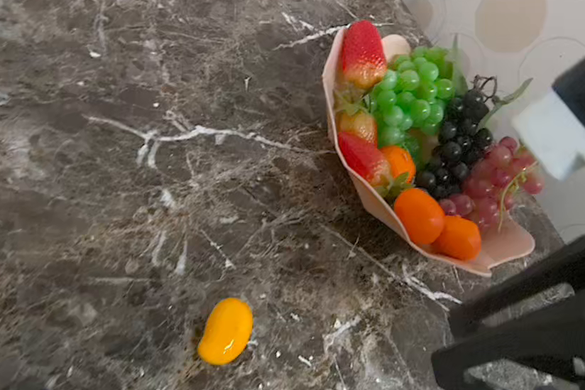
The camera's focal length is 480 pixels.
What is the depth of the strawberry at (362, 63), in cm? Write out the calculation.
Real size ≈ 6.0 cm
Edge pixels: (353, 23), (369, 89)
Apparent size = √((369 - 353)² + (89 - 23)²) = 68 px
Depth = focal length · real size / apparent size = 480 · 6.0 / 68 = 42.4 cm
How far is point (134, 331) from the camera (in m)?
0.269
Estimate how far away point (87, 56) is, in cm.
35.7
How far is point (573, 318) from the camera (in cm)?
17.4
